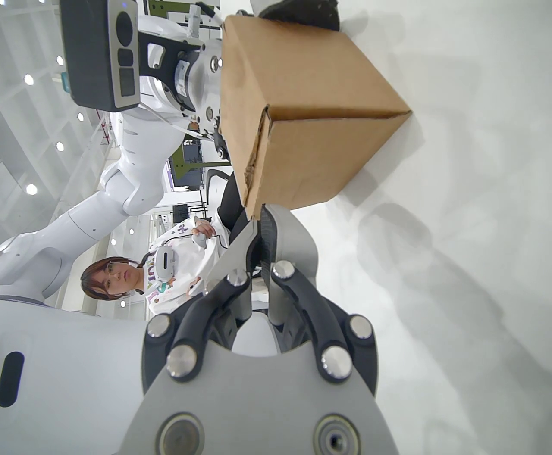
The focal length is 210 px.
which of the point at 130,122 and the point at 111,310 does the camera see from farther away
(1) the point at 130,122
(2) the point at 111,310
(2) the point at 111,310
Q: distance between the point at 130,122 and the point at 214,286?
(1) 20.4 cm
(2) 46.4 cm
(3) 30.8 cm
(3) 30.8 cm
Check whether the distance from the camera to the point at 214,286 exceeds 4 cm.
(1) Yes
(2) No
(1) Yes
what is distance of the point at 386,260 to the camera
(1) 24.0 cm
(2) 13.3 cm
(2) 13.3 cm
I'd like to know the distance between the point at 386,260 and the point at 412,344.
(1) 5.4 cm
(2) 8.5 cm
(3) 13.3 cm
(1) 5.4 cm
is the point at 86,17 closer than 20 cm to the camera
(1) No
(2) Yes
(2) Yes
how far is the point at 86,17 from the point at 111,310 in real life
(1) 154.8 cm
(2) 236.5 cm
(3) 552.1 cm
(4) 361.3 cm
(3) 552.1 cm
